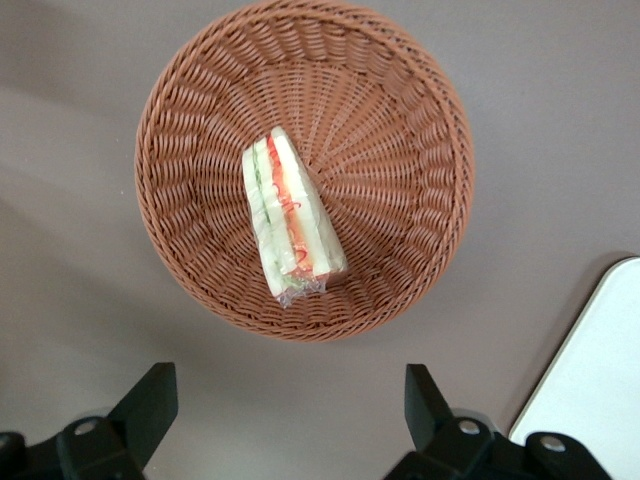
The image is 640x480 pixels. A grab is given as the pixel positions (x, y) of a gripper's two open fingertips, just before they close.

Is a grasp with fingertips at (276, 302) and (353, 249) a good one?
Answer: Yes

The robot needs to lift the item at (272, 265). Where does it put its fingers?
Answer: [[254, 267], [328, 216]]

